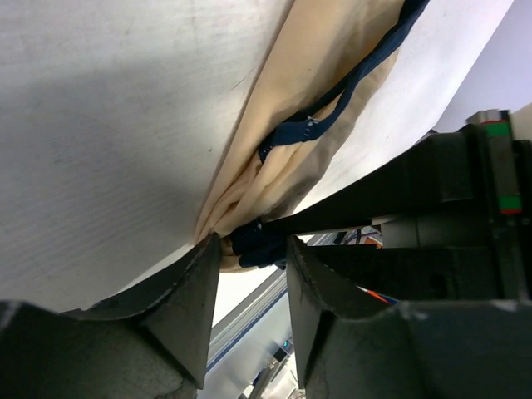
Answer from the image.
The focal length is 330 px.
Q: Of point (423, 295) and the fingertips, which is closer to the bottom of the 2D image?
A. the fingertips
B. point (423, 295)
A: B. point (423, 295)
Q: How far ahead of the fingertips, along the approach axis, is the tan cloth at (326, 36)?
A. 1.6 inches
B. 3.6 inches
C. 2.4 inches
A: A. 1.6 inches
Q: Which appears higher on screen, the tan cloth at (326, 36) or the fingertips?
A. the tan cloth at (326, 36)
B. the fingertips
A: A. the tan cloth at (326, 36)
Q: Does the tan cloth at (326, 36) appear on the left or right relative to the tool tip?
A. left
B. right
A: B. right
